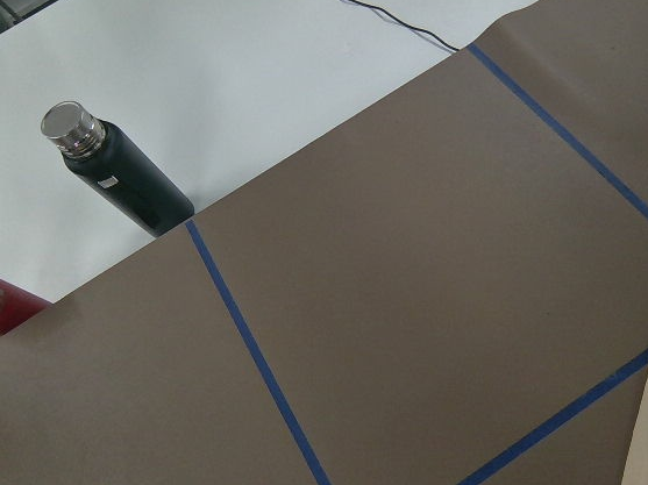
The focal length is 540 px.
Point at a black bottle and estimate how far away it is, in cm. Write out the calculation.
Position in the image: (97, 150)
Opposite edges: (94, 189), (137, 146)
Size in pixels = √((137 − 94)² + (189 − 146)²) = 61 px
Physical size ≈ 6.8 cm
Distance from the camera = focal length × physical size ÷ size in pixels = 540 × 6.8 ÷ 61 = 60.2 cm
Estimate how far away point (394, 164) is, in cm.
61.5
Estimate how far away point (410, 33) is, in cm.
83.2
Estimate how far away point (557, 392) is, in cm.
48.5
